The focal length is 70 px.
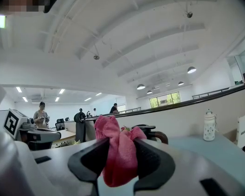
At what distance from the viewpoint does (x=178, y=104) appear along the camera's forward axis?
466 millimetres

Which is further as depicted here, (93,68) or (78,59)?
(93,68)

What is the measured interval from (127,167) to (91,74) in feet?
11.327

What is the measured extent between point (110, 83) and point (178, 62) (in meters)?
4.581

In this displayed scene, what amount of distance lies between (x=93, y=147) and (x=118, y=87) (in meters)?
4.557

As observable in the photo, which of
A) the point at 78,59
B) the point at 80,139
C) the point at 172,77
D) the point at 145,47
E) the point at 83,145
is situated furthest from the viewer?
the point at 172,77

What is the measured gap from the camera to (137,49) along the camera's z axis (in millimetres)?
2943

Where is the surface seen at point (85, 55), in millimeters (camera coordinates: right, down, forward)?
(-1493, -1750, 2453)

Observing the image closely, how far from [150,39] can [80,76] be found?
3.252m

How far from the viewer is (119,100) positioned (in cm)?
567.7

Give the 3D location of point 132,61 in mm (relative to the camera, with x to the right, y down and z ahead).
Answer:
(537, -2079, 3752)

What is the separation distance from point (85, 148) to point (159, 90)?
20.485ft

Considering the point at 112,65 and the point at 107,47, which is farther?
the point at 112,65

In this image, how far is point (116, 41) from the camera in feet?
7.814

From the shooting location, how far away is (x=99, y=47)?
8.008 feet

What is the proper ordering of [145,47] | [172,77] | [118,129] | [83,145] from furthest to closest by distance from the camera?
1. [172,77]
2. [145,47]
3. [118,129]
4. [83,145]

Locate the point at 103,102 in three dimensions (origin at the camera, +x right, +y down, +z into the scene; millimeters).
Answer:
(-1652, 412, 5866)

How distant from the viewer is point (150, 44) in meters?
2.667

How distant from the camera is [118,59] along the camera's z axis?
3430mm

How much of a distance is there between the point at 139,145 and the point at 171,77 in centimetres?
626.9

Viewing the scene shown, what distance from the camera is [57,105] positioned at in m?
4.058

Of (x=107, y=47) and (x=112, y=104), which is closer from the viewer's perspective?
(x=107, y=47)

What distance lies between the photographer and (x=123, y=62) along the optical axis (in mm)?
3724
